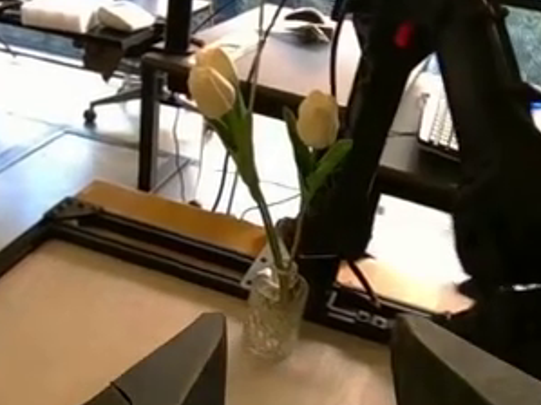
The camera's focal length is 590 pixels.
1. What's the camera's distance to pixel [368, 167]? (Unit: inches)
The camera is 23.2 in from pixel [368, 167].
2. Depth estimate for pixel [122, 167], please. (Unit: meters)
The depth is 2.655 m.
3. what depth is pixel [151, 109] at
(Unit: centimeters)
Pixel [151, 109] sits about 231.7 cm away.
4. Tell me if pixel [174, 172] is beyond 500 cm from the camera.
No
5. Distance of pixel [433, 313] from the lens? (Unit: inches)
Depth: 29.4 in.
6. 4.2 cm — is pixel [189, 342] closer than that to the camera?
No
